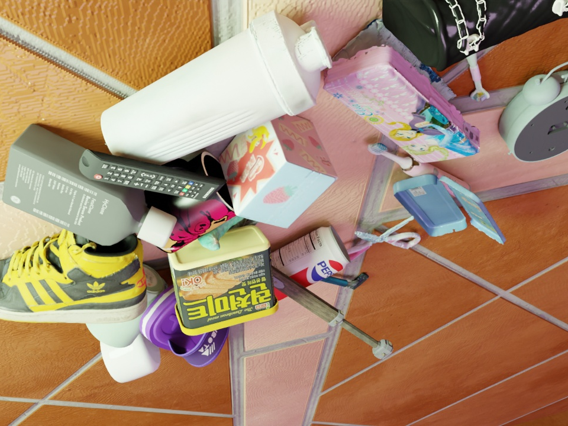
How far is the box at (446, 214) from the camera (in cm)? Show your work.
Opposite edges: (395, 183), (505, 241)
Real size parallel to the image plane ≈ 18.0 cm
Size in the image = sqrt((505 - 395)^2 + (241 - 183)^2) = 124 px
Focal length ≈ 540 px
Distance = focal length * real size / size in the image = 540 * 18.0 / 124 = 78.4 cm
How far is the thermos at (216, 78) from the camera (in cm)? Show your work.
Opposite edges: (107, 148), (322, 40)
Real size parallel to the image plane ≈ 23.0 cm
Size in the image = sqrt((322 - 107)^2 + (148 - 40)^2) = 241 px
Distance = focal length * real size / size in the image = 540 * 23.0 / 241 = 51.5 cm
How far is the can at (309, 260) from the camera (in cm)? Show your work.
Opposite edges: (274, 267), (337, 233)
Real size parallel to the image plane ≈ 10.7 cm
Size in the image = sqrt((337 - 274)^2 + (267 - 233)^2) = 72 px
Distance = focal length * real size / size in the image = 540 * 10.7 / 72 = 80.2 cm
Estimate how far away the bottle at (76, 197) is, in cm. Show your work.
Opposite edges: (8, 157), (168, 237)
Real size parallel to the image plane ≈ 18.6 cm
Size in the image = sqrt((168 - 8)^2 + (237 - 157)^2) = 179 px
Distance = focal length * real size / size in the image = 540 * 18.6 / 179 = 56.1 cm
